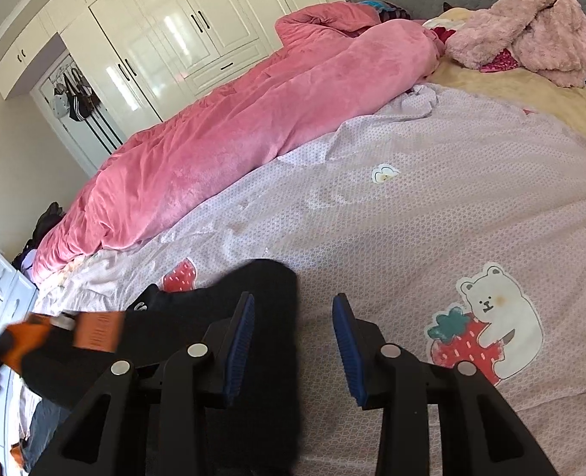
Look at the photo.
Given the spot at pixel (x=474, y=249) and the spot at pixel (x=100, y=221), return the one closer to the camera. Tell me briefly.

The spot at pixel (x=474, y=249).

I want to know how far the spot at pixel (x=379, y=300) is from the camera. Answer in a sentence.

It's about 7.6 in away.

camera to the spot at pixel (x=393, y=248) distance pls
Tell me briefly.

Close to 8.6 in.

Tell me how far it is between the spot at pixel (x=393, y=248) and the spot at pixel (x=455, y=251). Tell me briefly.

Around 2.2 in.

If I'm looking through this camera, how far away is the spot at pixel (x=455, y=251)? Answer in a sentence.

It's about 7.4 in away.

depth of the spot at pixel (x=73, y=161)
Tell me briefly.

Roughly 91.9 in.

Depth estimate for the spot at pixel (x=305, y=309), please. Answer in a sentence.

It's roughly 8.5 in from the lens.

